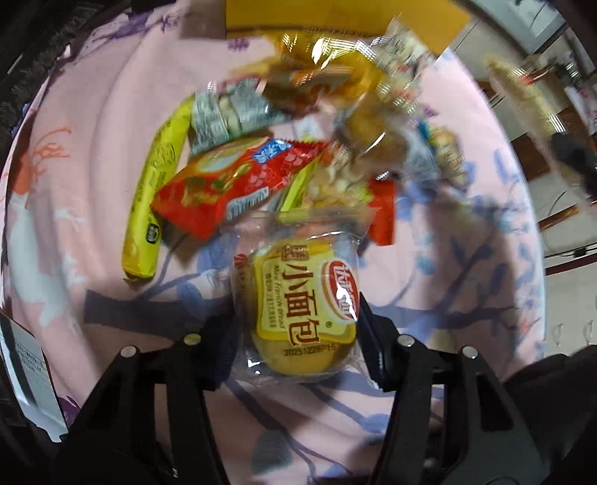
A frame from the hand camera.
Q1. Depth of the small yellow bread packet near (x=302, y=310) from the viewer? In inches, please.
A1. 3.7 inches

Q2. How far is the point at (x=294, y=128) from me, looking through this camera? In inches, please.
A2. 6.5 inches

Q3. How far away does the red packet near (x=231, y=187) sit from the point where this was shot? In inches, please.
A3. 4.0 inches

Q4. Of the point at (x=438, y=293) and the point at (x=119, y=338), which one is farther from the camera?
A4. The point at (x=438, y=293)

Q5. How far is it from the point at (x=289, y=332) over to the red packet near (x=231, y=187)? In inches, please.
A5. 2.7 inches

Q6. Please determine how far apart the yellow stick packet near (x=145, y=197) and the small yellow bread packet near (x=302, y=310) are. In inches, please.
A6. 4.3 inches

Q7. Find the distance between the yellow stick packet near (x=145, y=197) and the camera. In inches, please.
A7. 4.5 inches

